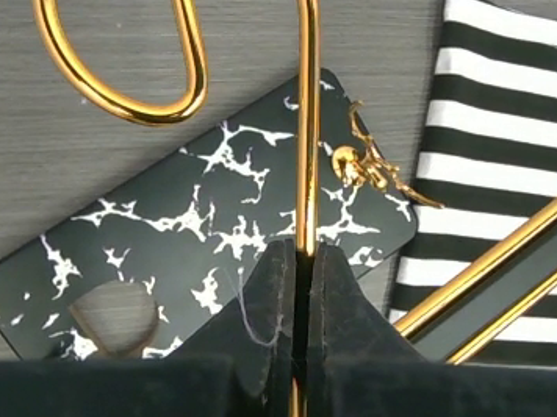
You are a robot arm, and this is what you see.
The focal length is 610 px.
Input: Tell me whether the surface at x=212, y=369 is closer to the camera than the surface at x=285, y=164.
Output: Yep.
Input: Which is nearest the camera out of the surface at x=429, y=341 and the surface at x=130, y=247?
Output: The closer one is the surface at x=429, y=341.
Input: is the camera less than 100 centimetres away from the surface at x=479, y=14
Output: Yep.
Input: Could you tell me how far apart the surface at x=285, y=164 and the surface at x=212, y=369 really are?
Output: ~37.0 centimetres
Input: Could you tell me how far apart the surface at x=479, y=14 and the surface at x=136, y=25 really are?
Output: I'd say 24.2 centimetres.
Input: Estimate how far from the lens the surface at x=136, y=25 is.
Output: It's about 39.6 centimetres away.
